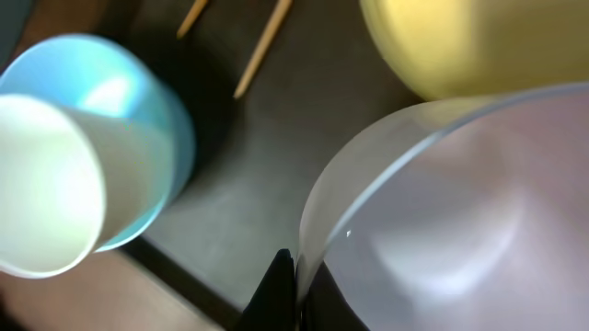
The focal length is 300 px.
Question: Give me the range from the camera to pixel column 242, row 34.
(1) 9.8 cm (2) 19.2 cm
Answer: (2) 19.2 cm

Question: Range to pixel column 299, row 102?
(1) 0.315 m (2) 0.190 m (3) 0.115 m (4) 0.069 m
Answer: (2) 0.190 m

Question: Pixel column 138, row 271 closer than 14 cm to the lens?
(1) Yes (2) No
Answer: (2) No

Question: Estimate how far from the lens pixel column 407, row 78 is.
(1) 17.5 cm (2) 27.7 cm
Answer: (1) 17.5 cm

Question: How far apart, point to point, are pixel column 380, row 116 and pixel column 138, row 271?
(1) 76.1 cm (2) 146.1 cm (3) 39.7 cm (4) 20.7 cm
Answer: (4) 20.7 cm

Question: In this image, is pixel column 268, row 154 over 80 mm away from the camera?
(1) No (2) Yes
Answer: (2) Yes

